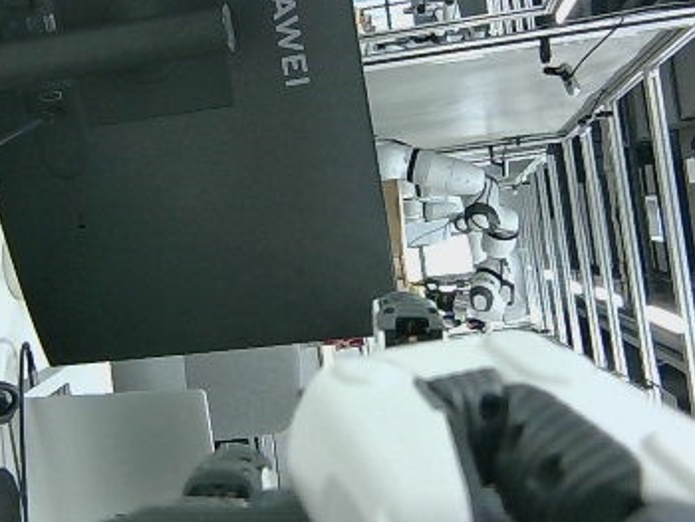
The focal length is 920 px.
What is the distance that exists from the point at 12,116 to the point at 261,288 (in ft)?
0.795

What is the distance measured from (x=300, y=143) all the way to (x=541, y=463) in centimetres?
61.2

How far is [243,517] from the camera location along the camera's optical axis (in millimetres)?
103

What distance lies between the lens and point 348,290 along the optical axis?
28.69 inches

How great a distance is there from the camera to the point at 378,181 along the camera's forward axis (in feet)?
2.300

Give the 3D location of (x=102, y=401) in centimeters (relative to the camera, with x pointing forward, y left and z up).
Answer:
(90.1, 24.0, -13.8)

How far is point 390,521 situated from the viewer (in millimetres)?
84

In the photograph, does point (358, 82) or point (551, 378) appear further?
point (358, 82)

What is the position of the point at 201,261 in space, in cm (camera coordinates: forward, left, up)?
(74.2, 11.8, 0.0)

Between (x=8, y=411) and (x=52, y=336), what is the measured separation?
0.247 ft

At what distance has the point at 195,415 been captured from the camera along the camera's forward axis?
905 mm

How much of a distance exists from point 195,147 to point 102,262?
132 mm

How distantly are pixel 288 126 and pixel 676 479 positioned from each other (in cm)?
62.2

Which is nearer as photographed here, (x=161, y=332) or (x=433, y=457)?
(x=433, y=457)

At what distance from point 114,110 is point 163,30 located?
0.370ft

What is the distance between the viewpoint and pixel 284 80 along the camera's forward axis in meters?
0.680

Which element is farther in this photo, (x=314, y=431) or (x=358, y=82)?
(x=358, y=82)

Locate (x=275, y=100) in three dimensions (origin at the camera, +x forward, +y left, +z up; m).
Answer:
(0.685, 0.054, 0.121)

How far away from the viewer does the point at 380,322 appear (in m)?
0.270

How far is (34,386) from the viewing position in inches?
37.87

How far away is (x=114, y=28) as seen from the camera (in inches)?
24.15

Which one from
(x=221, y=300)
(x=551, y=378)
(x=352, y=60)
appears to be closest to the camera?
(x=551, y=378)

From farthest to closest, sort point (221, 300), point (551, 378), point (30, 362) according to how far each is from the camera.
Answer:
point (30, 362)
point (221, 300)
point (551, 378)
